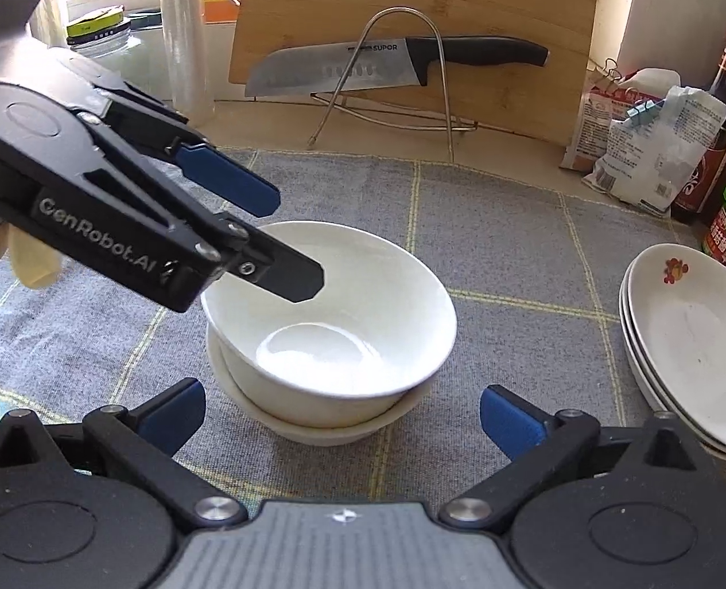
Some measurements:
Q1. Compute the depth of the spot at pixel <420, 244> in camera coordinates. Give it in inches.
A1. 12.6in.

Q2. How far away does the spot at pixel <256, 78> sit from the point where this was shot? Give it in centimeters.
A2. 38.7cm.

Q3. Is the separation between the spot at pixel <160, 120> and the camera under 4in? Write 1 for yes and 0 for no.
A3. 0

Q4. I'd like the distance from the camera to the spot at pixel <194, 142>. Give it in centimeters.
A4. 17.8cm.

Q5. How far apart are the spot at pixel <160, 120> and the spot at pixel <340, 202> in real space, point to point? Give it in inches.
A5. 7.7in.

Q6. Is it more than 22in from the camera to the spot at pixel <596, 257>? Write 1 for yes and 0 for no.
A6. 0

